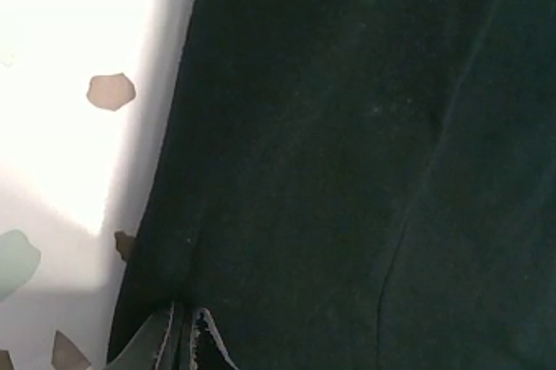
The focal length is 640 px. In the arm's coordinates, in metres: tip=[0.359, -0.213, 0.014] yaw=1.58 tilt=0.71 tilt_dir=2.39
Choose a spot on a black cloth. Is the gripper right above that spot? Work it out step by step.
Black cloth: pixel (453, 94)
Where the gripper would land: (168, 306)
Error right in the picture: about 0.091 m
Error up in the picture: about 0.044 m
Picture right, in the arm's axes = (cos(yaw), sin(yaw)) = (cos(1.58), sin(1.58)) = (-0.009, 1.000)
Picture up, in the arm's axes = (-sin(yaw), cos(yaw)) = (-1.000, -0.009)
Move = error right * picture right + error up * picture up = 0.091 * (-0.009, 1.000) + 0.044 * (-1.000, -0.009) = (-0.045, 0.091) m
Goal = tip + move = (0.359, -0.213) + (-0.045, 0.091) = (0.314, -0.122) m
Length of the move = sqrt((-0.045)^2 + 0.091^2) = 0.102 m
Lined up (within 0.02 m)? 0.102 >= 0.02, so no
